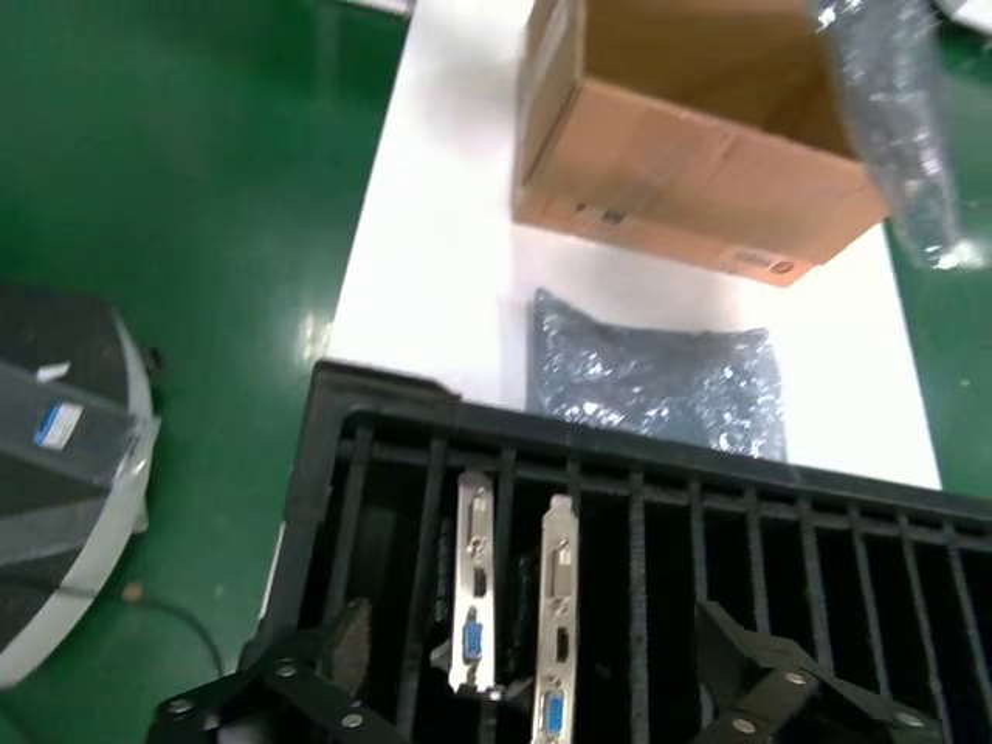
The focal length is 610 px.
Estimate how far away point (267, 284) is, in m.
1.24
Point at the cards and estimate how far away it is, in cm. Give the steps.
Pixel: (555, 614)
Edges: (539, 618), (577, 620)
Span in the image = √((577 − 539)² + (620 − 618)²) = 38 px
Physical span ≈ 1.8 cm
Depth = focal length × physical span / span in the image = 610 × 1.8 / 38 = 28.9 cm
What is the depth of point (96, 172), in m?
1.22
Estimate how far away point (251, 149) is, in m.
1.35
